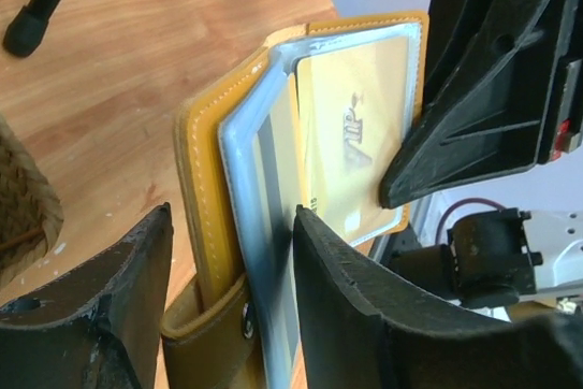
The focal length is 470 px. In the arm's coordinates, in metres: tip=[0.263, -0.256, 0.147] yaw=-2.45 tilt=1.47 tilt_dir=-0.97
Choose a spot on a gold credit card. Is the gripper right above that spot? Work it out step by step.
Gold credit card: pixel (349, 130)
Going straight down, the gripper lands at: (233, 215)
Gap right in the image ≈ 0.035 m
Gap up in the image ≈ 0.038 m
Image right, in the arm's axes = (cos(yaw), sin(yaw)) = (cos(-2.45), sin(-2.45)) = (-0.770, -0.638)
Image up, in the arm's axes = (-sin(yaw), cos(yaw)) = (0.638, -0.770)
Move = gap right · image right + gap up · image up = 0.035 · (-0.770, -0.638) + 0.038 · (0.638, -0.770) = (-0.003, -0.052) m
Goal = tip + move = (0.263, -0.256) + (-0.003, -0.052) = (0.260, -0.308) m
Distance to move = √((-0.003)² + (-0.052)²) = 0.052 m
Lined up (within 0.02 m)? 0.052 ≥ 0.02, so no
